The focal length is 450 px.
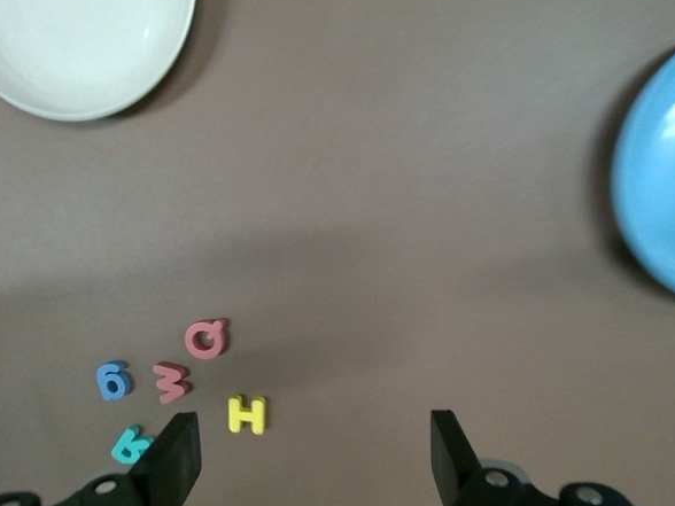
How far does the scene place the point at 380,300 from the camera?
35.5 centimetres

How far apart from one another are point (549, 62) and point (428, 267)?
171 millimetres

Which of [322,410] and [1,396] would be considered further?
[1,396]

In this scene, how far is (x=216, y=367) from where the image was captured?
1.246 feet

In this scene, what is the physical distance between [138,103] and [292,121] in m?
0.123

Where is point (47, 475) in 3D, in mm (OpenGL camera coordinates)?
(-273, -210, -416)

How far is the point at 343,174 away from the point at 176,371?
0.216 m

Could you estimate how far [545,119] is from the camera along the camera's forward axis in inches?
12.59

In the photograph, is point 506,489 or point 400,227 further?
point 400,227

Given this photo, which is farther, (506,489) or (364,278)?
(364,278)

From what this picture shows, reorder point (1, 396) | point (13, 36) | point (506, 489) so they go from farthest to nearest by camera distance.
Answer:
1. point (1, 396)
2. point (13, 36)
3. point (506, 489)

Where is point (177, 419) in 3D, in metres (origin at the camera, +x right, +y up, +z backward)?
(-0.052, -0.054, -0.143)

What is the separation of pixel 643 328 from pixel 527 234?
11.7 cm

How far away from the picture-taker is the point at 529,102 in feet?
1.048

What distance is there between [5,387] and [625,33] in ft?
1.915

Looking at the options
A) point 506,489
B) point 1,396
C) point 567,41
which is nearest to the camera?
point 506,489

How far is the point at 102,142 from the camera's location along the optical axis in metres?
0.359

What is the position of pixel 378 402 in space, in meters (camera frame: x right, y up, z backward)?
(0.034, -0.125, -0.368)

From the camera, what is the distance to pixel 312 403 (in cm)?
37.5

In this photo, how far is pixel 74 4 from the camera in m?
0.339

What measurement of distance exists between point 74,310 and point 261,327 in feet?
0.547

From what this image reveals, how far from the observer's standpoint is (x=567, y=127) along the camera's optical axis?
1.046ft

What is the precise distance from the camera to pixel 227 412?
38.5 centimetres
